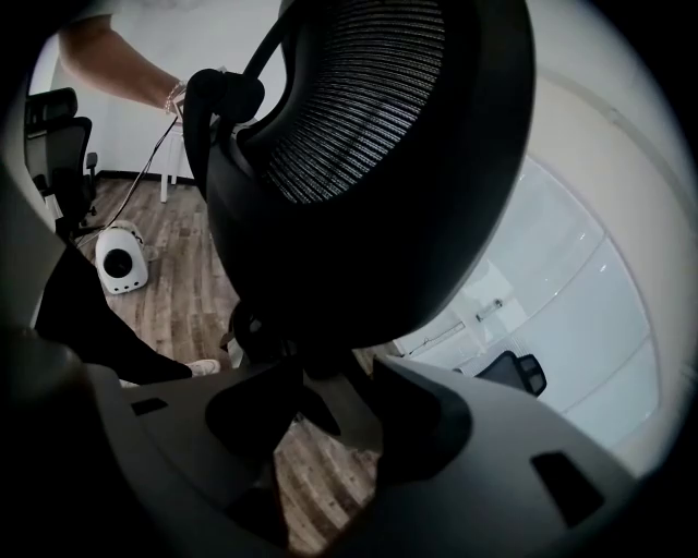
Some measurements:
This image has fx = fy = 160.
(1) is pixel [412, 347] further away than 3 meters from cam
(Y/N)
Solution: N
(2) Which one's further back, pixel [206, 273] or pixel [203, 227]?
Solution: pixel [203, 227]
(3) Camera distance of pixel [218, 307], in m? Digits only.
Solution: 0.971
(4) How far does the camera sit from pixel [443, 364], in m? Digits only.
Solution: 1.205
(5) Where along the depth axis is pixel [205, 268], counting from the camera, in m? Digits only.
Solution: 1.080
(6) Can you tell how far pixel [449, 356] is from the camera, in m? Digits only.
Solution: 1.183
(7) distance pixel [205, 268] and pixel [443, 364]
I need it in m. Digits only.
Solution: 2.124
